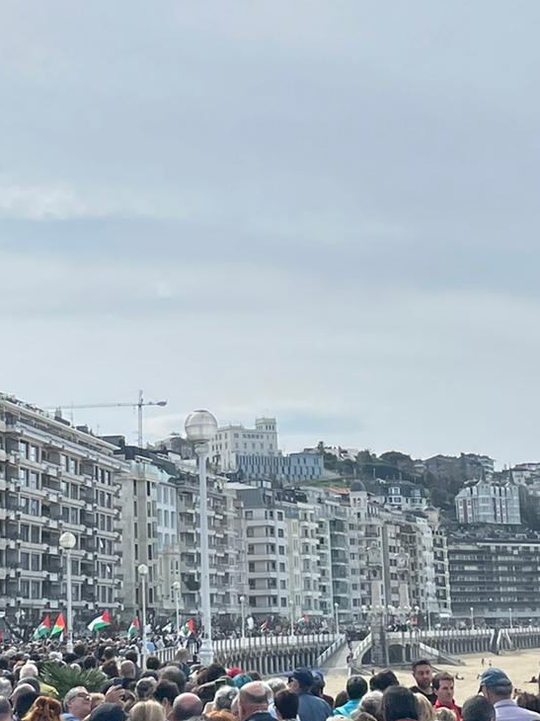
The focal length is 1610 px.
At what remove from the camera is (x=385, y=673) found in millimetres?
12652

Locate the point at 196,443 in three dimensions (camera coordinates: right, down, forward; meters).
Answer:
(-1.70, 1.91, 37.39)

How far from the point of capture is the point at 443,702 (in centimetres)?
1301

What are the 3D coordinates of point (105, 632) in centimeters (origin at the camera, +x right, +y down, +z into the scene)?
(-579, 946, 5706)

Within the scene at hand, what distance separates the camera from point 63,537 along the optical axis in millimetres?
46685

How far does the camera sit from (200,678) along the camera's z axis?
14.1m

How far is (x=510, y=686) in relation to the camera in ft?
36.5

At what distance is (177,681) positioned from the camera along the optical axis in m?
12.9

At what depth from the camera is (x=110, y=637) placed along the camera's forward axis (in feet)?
139

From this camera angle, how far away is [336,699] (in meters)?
17.3

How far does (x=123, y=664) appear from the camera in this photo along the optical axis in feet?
51.0

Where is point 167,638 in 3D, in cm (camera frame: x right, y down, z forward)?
(-511, 1361, 8069)
